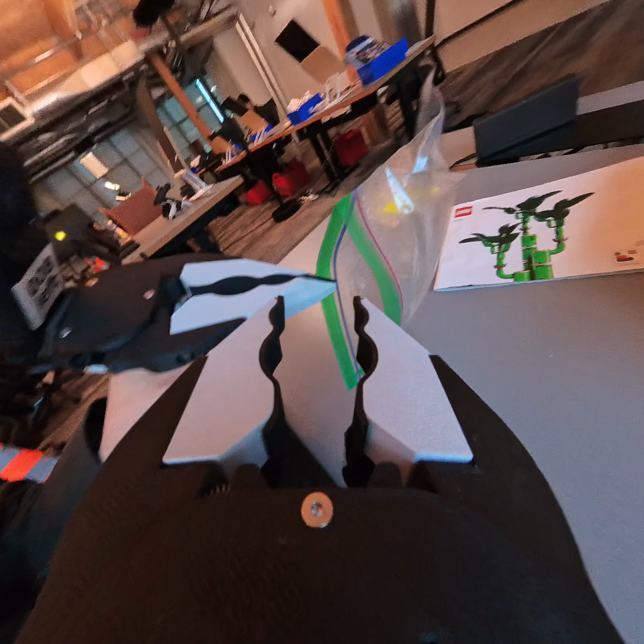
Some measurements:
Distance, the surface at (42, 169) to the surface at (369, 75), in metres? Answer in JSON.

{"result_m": 6.23}

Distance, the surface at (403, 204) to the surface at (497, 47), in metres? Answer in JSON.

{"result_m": 5.48}

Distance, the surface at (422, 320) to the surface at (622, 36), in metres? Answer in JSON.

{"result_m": 3.57}

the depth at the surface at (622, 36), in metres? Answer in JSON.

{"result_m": 2.07}

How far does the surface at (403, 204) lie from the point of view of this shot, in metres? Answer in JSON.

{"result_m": 0.16}

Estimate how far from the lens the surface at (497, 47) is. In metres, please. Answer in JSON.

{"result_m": 3.60}

